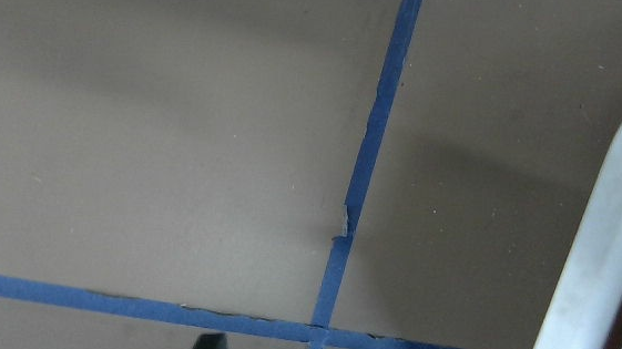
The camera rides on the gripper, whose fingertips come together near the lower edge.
fingertips to the handle at pixel (x=607, y=252), full move in tool frame pls
A: left by 6.6 centimetres, up by 3.0 centimetres and back by 0.6 centimetres
B: left by 6.6 centimetres, down by 3.0 centimetres and back by 0.6 centimetres
C: right by 6.6 centimetres, up by 3.0 centimetres and back by 0.6 centimetres
D: right by 6.6 centimetres, down by 3.0 centimetres and back by 0.6 centimetres
C

